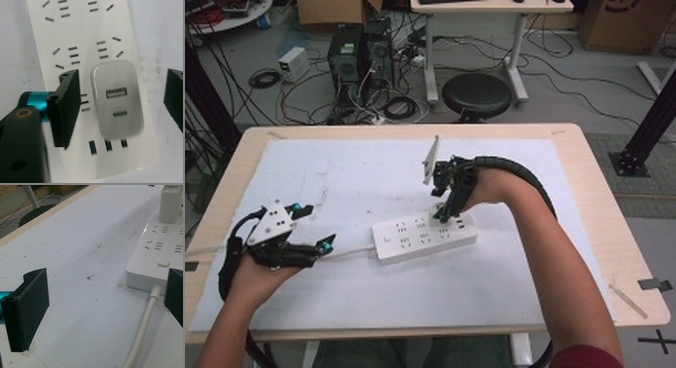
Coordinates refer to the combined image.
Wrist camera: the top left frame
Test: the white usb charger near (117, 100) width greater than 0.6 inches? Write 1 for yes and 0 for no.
1
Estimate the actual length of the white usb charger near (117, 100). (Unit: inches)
2.7
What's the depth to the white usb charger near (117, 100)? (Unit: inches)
5.5
